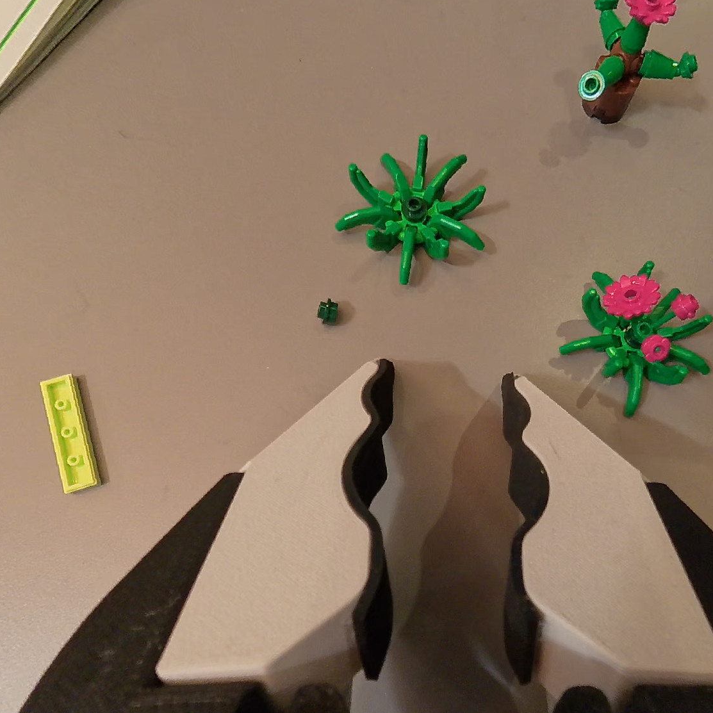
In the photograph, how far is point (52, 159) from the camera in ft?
0.61

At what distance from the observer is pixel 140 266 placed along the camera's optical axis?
6.79 inches

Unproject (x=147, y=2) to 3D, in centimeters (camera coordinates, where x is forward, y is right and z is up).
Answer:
(20.8, -6.5, 11.5)

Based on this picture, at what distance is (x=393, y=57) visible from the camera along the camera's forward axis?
19.4 centimetres

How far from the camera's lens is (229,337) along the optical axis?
6.40 inches

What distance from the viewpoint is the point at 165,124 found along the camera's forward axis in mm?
189

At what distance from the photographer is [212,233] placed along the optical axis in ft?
0.57

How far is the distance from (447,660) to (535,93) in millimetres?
186

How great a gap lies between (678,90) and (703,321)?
0.10 m

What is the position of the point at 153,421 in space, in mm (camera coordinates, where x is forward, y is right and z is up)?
(155, -53, -20)

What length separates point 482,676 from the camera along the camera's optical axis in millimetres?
122

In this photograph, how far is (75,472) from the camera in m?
0.15

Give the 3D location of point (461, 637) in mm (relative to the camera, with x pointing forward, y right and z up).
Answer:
(126, 28, -75)

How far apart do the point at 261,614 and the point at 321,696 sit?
16 mm

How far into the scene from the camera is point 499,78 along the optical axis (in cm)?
18.9

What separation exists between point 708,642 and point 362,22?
0.21 meters
